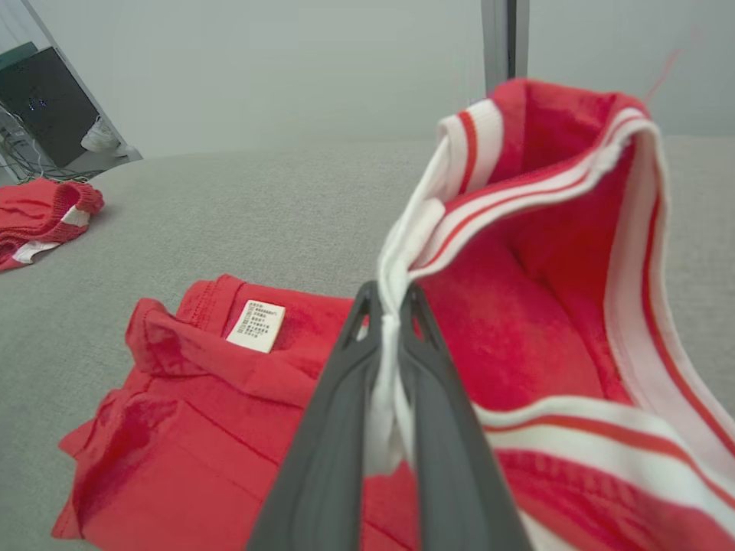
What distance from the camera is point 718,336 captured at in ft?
0.548

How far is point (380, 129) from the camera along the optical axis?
70.8 cm

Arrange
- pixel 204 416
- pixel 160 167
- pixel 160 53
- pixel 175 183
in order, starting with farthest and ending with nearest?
pixel 160 53
pixel 160 167
pixel 175 183
pixel 204 416

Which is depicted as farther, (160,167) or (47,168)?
(47,168)

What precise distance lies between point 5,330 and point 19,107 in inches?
77.02

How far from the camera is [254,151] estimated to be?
1.660ft

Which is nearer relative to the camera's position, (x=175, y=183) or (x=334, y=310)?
(x=334, y=310)

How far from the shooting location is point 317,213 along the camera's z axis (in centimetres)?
32.9

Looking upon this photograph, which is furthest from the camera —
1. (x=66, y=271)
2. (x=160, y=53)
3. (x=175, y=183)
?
(x=160, y=53)

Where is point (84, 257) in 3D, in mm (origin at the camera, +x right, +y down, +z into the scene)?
(-285, -18, 388)

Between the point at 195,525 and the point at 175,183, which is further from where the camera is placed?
the point at 175,183

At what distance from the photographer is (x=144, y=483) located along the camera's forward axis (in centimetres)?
19.4

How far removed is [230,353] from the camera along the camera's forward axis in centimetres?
20.7

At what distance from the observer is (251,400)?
0.683 feet

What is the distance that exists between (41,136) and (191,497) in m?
2.226

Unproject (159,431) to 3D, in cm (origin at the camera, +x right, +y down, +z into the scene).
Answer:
(-11.5, 8.7, 21.2)

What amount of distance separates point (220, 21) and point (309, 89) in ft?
0.634

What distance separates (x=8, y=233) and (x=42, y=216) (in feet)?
0.127

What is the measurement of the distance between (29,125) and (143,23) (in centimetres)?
144.2

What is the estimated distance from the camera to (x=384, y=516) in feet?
0.474

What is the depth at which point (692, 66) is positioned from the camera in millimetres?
449

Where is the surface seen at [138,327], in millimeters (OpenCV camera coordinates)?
(-128, 29, 215)

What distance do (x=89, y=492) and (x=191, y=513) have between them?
6.1cm
